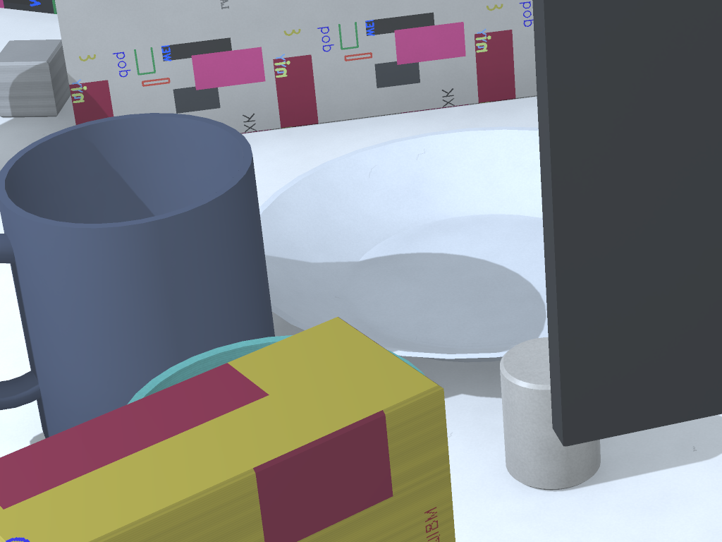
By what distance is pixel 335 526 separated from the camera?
0.412 meters

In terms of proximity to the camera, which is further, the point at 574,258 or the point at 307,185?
the point at 307,185

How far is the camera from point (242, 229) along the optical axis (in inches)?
26.51

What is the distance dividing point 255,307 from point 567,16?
29.0cm

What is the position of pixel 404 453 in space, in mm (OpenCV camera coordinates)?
(9, 38, 415)

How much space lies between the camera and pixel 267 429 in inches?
15.98

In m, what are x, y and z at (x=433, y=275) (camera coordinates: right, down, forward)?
(0.029, 0.002, 0.789)

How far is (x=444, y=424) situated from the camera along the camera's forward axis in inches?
16.50

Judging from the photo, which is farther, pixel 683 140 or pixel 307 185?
pixel 307 185

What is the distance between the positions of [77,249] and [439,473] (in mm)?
257

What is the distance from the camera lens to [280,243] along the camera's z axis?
0.793 meters

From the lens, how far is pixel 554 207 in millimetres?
439

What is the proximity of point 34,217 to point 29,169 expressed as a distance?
5.2 cm

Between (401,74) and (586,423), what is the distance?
47.4 cm

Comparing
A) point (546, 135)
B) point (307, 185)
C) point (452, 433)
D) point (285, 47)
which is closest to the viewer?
point (546, 135)

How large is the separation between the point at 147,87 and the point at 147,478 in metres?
0.536

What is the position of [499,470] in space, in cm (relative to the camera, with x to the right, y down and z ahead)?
(4.7, 6.7, 67.7)

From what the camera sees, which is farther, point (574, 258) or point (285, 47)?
point (285, 47)

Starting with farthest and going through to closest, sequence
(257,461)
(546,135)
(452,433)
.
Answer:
(452,433) → (546,135) → (257,461)

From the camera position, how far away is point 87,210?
730 mm

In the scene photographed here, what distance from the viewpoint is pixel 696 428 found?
689mm

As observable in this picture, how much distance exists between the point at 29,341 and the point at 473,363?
0.162 metres

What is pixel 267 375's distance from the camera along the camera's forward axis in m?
0.424
